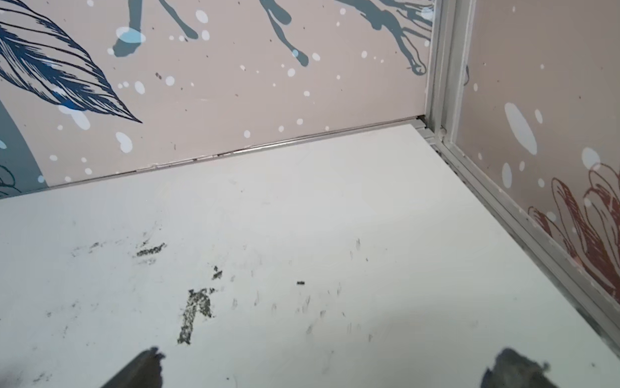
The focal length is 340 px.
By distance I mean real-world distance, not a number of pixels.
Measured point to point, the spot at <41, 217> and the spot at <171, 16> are 0.262 m apart.
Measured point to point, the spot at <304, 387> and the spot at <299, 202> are 0.180 m apart.
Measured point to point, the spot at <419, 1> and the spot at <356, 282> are 0.357 m apart.
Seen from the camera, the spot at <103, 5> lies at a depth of 0.386 m.
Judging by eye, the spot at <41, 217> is 0.399 m from the camera.
